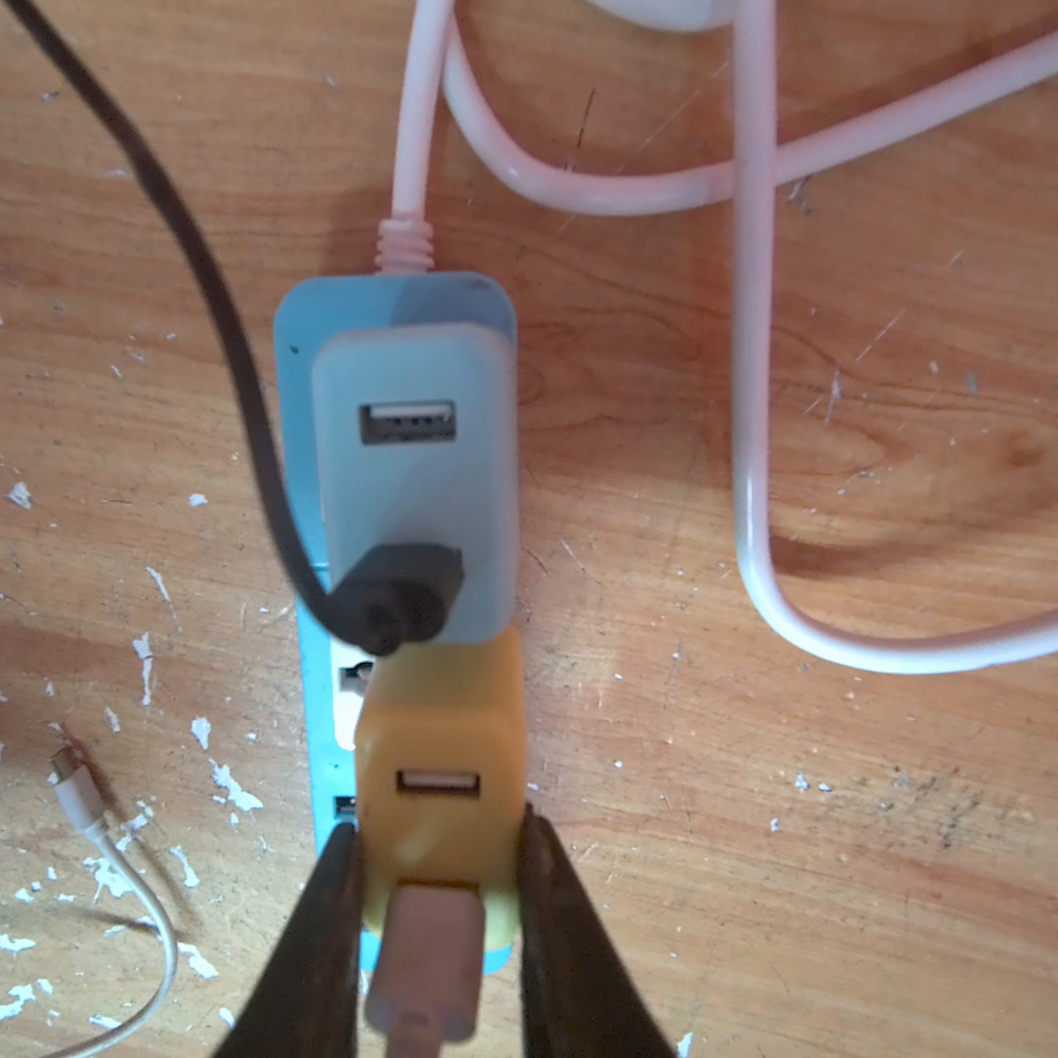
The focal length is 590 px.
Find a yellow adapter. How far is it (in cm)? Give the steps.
Position in the image: (441, 729)
Edges: (357, 789), (525, 789)
Size in the image = 525 − 357 = 168 px
Real size ≈ 2.4 cm
Distance from the camera = focal length × real size / size in the image = 590 × 2.4 / 168 = 8.4 cm
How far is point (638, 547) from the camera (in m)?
0.15
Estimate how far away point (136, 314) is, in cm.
15.1
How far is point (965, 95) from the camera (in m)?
0.12
